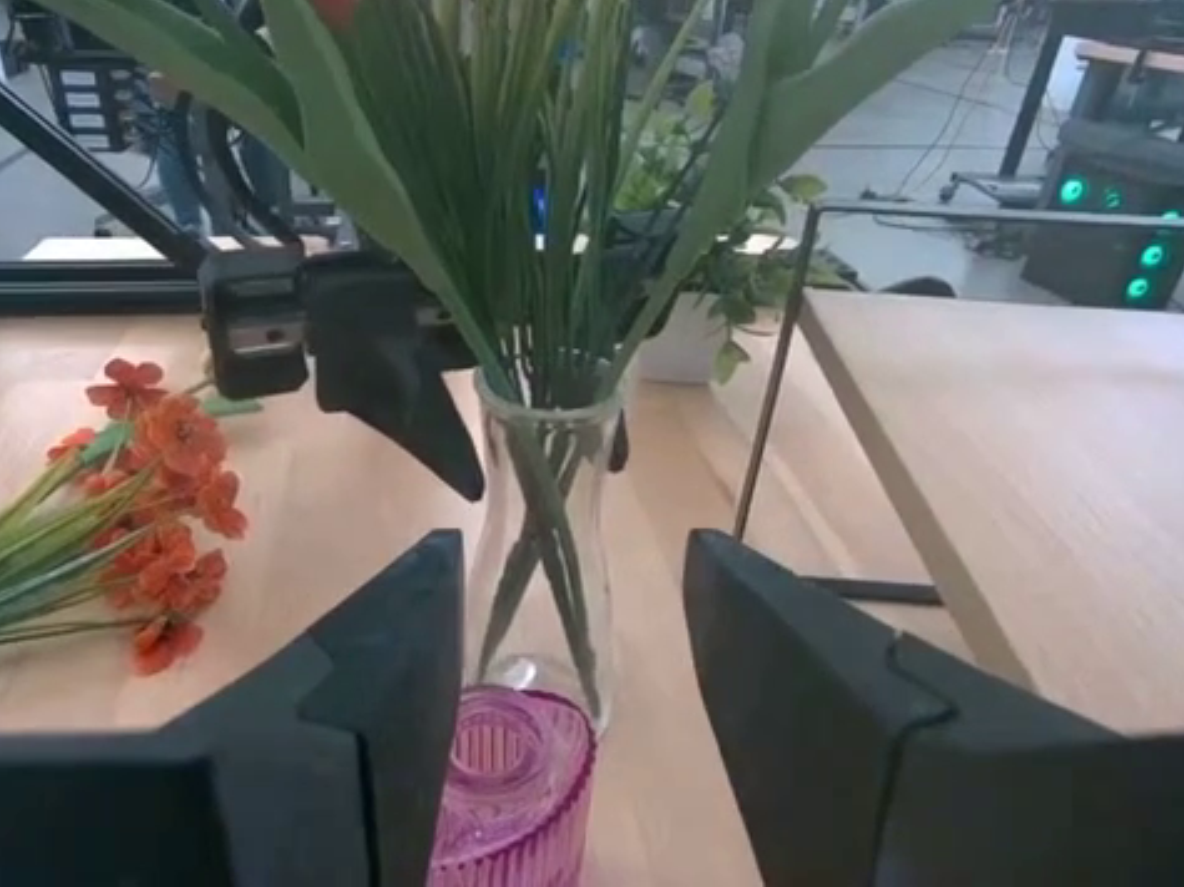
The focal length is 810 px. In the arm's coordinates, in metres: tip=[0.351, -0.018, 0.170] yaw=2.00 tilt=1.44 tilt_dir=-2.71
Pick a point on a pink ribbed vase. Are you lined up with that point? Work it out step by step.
Pink ribbed vase: at (517, 798)
Going straight down, the gripper lands: below the image
Gap right in the image ≈ -0.007 m
Gap up in the image ≈ 0.049 m
Image right, in the arm's axes = (cos(yaw), sin(yaw)) = (cos(2.00), sin(2.00)) = (-0.416, 0.909)
Image up, in the arm's axes = (-sin(yaw), cos(yaw)) = (-0.909, -0.416)
Move = gap right × image right + gap up × image up = -0.007 × (-0.416, 0.909) + 0.049 × (-0.909, -0.416) = (-0.042, -0.027) m
New position = tip + move = (0.351, -0.018) + (-0.042, -0.027) = (0.309, -0.045) m
Length of the move = √((-0.042)² + (-0.027)²) = 0.050 m
Lined up (within 0.02 m)? 0.050 ≥ 0.02, so no
